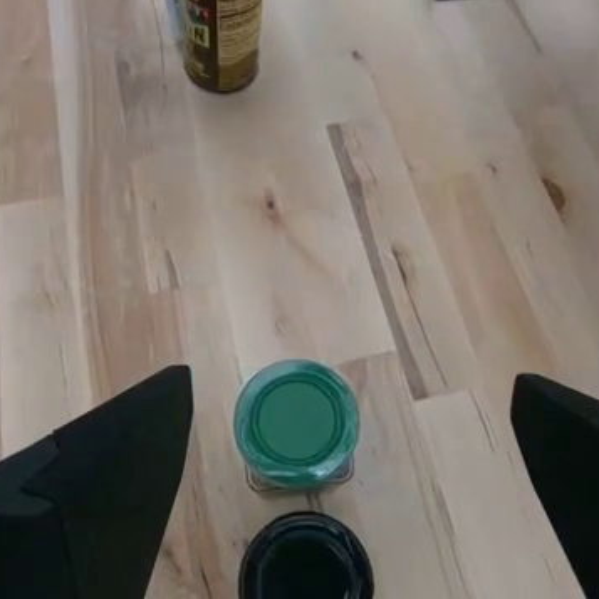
Looking down the gripper's axis, how far ahead of the tips is the dark-lidded jar at pixel x=306, y=562?

4 cm in the pointing direction.

Quick check: fingertips to the green-lidded jar at pixel x=296, y=418, along the approach axis, how far?

The green-lidded jar at pixel x=296, y=418 is 7 cm ahead.

Gripper-to-dark-lidded jar at pixel x=306, y=562 alignment offset, please.

Correction is 1 cm to the left and 9 cm down.

